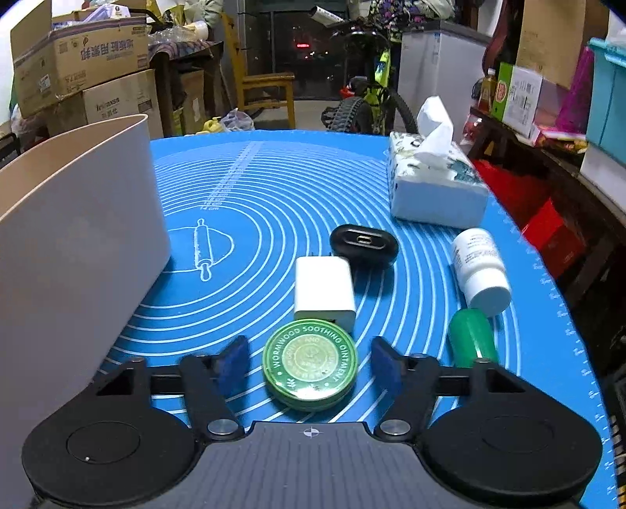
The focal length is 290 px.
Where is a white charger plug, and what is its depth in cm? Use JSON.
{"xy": [324, 292], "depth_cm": 17.1}
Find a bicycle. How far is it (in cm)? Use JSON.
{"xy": [379, 98], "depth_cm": 80.3}
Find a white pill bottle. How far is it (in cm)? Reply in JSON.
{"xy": [479, 267], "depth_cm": 17.5}
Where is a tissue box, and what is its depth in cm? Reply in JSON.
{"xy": [450, 197], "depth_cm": 23.9}
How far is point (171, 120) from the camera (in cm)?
104.4
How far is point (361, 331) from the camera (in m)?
0.179
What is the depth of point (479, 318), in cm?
15.4
